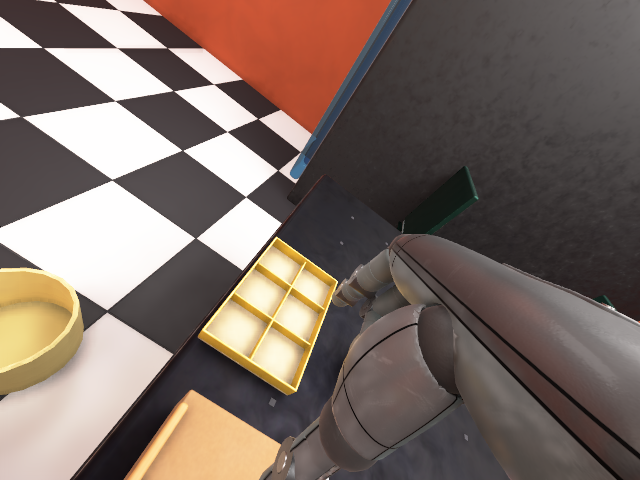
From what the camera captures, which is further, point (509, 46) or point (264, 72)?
point (264, 72)

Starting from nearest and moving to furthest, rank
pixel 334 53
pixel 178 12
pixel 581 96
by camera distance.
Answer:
pixel 581 96, pixel 334 53, pixel 178 12

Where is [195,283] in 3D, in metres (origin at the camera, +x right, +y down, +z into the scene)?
(-0.592, 0.207, 1.232)

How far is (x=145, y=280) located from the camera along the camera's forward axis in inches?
44.52

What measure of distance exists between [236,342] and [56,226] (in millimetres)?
1156

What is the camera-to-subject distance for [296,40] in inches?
95.89

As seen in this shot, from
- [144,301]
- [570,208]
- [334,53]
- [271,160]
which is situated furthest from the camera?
[334,53]

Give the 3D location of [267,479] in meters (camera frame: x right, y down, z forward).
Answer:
(-0.026, 0.118, 0.128)

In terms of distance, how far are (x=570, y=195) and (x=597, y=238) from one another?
12.92 inches

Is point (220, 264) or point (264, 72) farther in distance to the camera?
point (264, 72)

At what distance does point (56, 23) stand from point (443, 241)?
114.58 inches

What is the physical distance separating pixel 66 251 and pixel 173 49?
2289 mm

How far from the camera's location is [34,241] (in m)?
1.001

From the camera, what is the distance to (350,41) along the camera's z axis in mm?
2311

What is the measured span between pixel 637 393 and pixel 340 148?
5.533ft

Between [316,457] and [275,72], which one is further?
[275,72]

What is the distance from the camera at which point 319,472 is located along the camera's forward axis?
0.107 meters

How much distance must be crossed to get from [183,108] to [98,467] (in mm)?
2231

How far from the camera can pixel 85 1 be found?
2.113 metres

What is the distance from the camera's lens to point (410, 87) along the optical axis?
52.22 inches

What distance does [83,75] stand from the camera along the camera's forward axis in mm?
1631

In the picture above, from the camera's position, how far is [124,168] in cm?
139.5

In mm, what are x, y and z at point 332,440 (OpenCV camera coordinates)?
(5, 74, 96)
